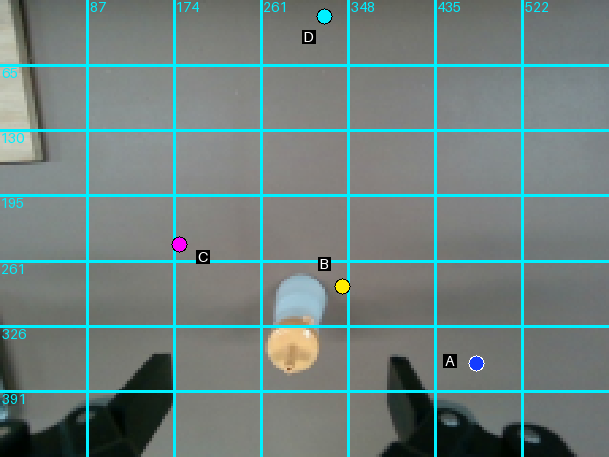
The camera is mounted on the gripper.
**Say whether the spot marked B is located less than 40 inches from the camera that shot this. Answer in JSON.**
{"result": true}

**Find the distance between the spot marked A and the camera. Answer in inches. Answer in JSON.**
{"result_in": 21.1}

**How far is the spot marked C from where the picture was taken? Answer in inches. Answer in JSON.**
{"result_in": 20.6}

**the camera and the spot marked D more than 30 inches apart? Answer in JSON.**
{"result": false}

